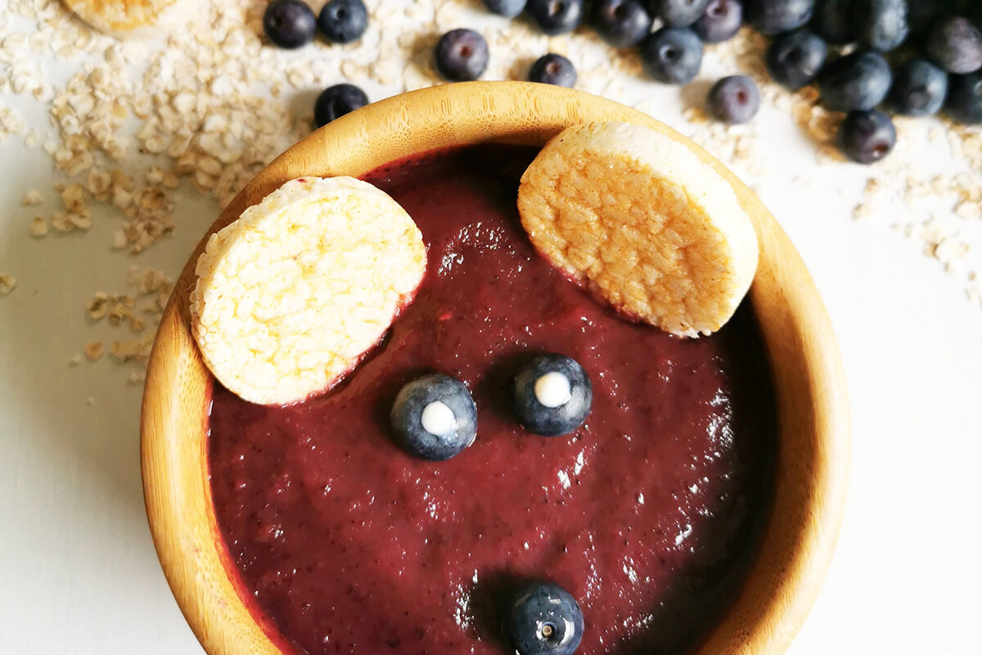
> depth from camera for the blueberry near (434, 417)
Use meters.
Approximately 0.219 meters
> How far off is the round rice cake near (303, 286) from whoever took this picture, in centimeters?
Approximately 22.4 centimeters
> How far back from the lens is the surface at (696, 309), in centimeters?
Approximately 22.7 centimeters
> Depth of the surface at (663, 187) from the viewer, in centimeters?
Approximately 21.6 centimeters
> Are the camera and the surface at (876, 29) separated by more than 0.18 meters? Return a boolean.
True
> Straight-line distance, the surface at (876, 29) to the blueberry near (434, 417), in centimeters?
Approximately 12.2 centimeters
